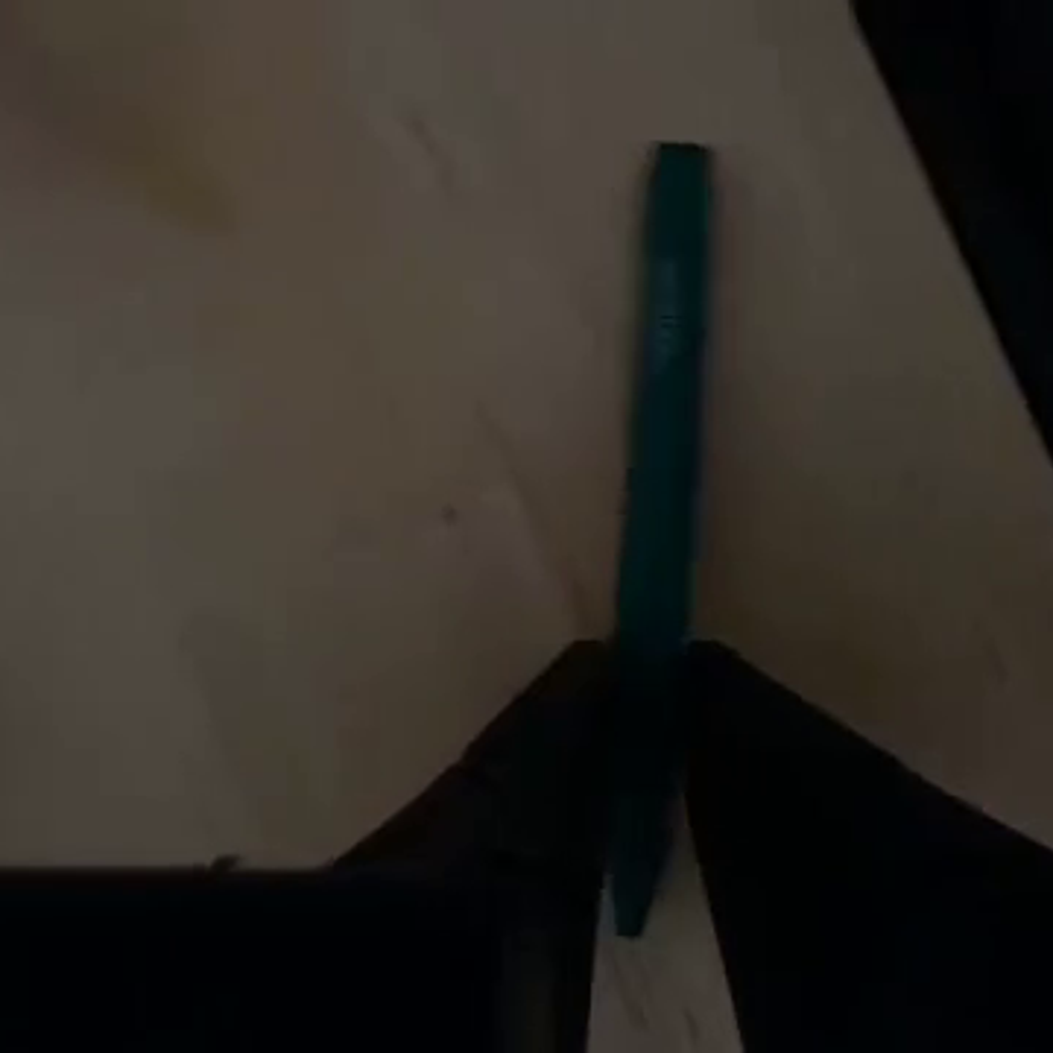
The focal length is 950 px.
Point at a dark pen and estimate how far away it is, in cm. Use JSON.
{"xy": [650, 527], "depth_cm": 9.9}
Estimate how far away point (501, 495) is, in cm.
10.8
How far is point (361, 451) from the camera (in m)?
0.109
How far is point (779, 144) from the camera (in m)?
0.102
